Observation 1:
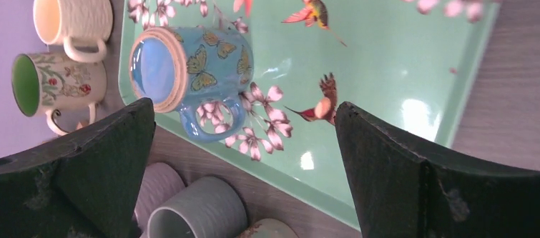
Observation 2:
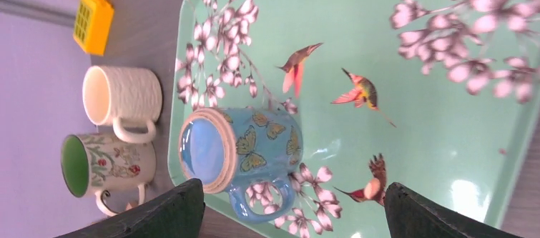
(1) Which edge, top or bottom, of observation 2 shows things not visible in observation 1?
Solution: top
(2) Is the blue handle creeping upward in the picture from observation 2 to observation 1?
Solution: yes
